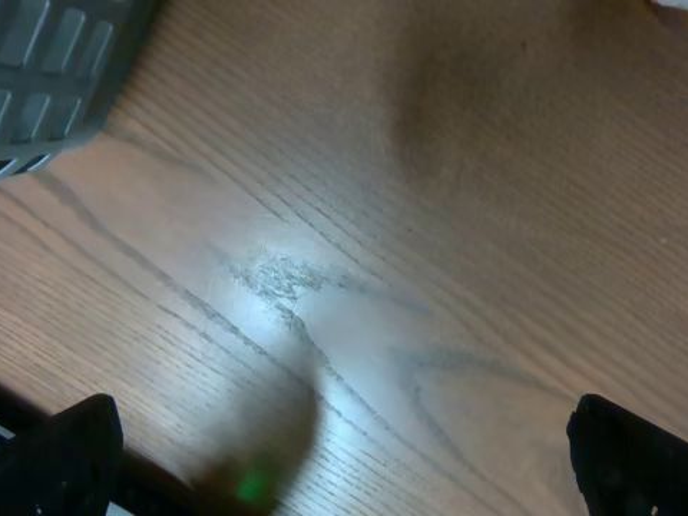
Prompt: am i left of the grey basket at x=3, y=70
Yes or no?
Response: no

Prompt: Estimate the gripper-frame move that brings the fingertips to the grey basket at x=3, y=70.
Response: left 11.5 cm, up 6.1 cm, forward 9.9 cm

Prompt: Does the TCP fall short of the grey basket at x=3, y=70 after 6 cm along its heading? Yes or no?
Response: yes

